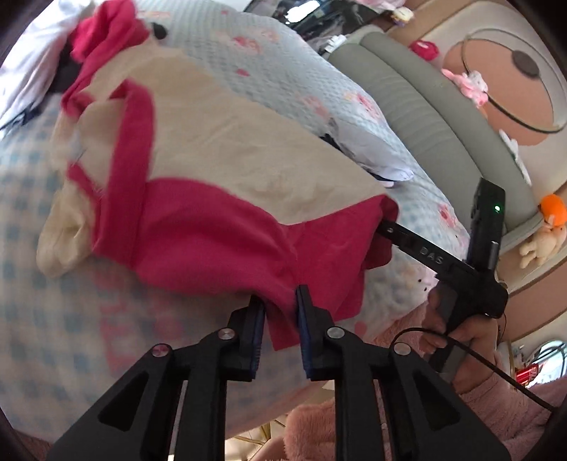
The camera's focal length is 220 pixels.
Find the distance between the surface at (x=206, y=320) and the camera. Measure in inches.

About 6.1 in

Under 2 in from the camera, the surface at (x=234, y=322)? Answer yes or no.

No

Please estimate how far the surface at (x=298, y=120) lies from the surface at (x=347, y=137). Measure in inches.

About 4.5 in

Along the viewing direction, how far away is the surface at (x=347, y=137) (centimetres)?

About 41.4 cm

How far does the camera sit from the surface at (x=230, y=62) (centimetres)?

About 40.6 cm

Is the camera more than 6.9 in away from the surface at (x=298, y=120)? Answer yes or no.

Yes

